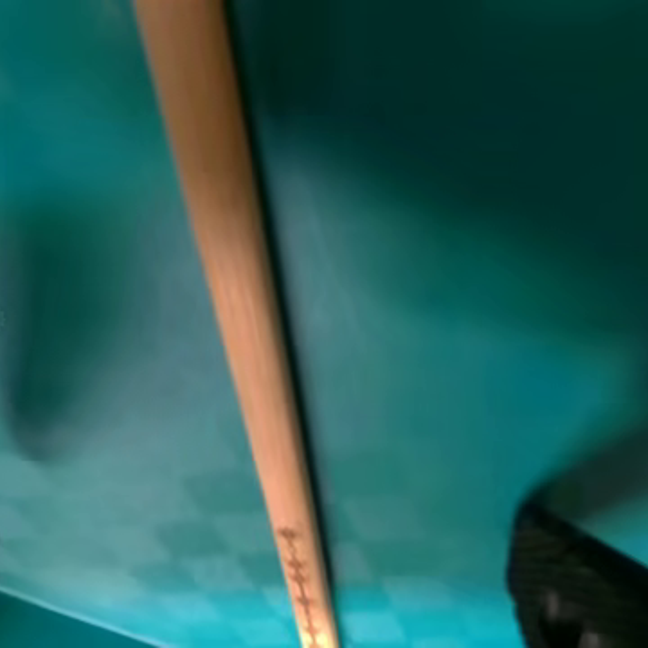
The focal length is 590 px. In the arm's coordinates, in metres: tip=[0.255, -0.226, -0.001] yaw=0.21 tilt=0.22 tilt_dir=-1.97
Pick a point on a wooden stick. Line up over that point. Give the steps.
Wooden stick: at (206, 53)
Spot straight below the gripper: (253, 500)
Offset right in the image ≈ -0.004 m
Offset up in the image ≈ 0.071 m
Image right, in the arm's axes = (cos(yaw), sin(yaw)) = (cos(0.21), sin(0.21)) = (0.978, 0.208)
Image up, in the arm's axes = (-sin(yaw), cos(yaw)) = (-0.208, 0.978)
Move = offset right * image right + offset up * image up = -0.004 * (0.978, 0.208) + 0.071 * (-0.208, 0.978) = (-0.019, 0.069) m
Target = tip + move = (0.255, -0.226) + (-0.019, 0.069) = (0.236, -0.157) m
Length of the move = sqrt((-0.019)^2 + 0.069^2) = 0.072 m
Lined up to begin with (within 0.02 m)? 0.072 >= 0.02, so no
